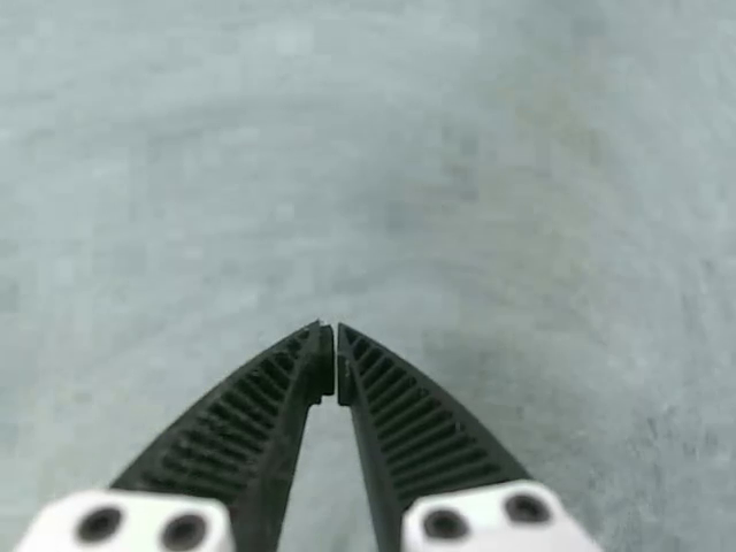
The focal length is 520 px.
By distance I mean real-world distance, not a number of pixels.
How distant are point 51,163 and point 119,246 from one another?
33mm

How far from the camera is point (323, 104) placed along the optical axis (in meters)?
0.174

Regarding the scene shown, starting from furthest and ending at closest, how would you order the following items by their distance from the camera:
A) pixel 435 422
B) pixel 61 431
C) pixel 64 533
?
pixel 61 431
pixel 435 422
pixel 64 533

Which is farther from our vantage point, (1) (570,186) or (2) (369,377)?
(1) (570,186)

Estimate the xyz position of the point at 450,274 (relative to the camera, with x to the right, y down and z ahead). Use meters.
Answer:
(0.030, 0.002, 0.176)

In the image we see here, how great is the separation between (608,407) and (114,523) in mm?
160

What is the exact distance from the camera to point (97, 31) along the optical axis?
0.167 metres

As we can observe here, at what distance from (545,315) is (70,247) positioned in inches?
6.13

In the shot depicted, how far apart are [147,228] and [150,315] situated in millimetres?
28

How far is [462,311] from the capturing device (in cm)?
17.6

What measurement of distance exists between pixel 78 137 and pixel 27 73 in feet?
0.086

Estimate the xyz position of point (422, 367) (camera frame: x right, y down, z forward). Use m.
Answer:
(0.020, 0.033, 0.174)

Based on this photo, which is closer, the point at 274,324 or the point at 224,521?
the point at 224,521

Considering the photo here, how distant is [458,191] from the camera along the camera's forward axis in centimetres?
17.7

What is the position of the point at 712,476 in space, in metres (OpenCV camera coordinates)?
(0.123, 0.073, 0.183)

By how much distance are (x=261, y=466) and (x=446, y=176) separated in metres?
0.119

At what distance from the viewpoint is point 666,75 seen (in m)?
0.185

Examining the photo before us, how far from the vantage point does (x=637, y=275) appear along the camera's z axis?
182 millimetres

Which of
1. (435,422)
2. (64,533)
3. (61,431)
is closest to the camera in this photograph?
(64,533)

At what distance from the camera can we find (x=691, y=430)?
0.182 meters

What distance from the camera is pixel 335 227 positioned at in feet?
0.567

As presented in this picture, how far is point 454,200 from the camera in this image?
177 mm

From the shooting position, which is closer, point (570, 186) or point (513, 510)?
point (513, 510)
